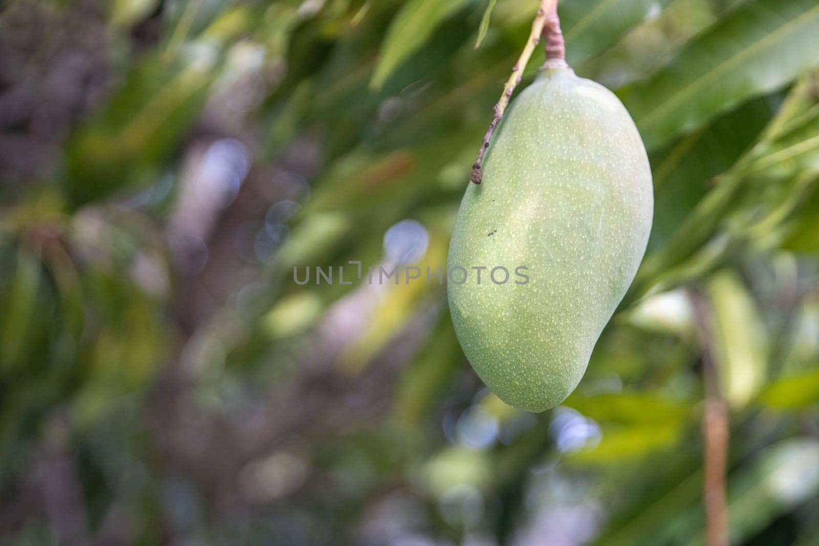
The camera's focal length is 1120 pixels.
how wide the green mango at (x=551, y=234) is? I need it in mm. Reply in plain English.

The real width of the green mango at (x=551, y=234) is roughly 61 millimetres.

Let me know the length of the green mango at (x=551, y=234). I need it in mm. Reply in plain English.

Lengthwise, the green mango at (x=551, y=234) comes in at around 108 millimetres.

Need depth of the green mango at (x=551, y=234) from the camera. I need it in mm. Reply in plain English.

The depth of the green mango at (x=551, y=234) is 358 millimetres.

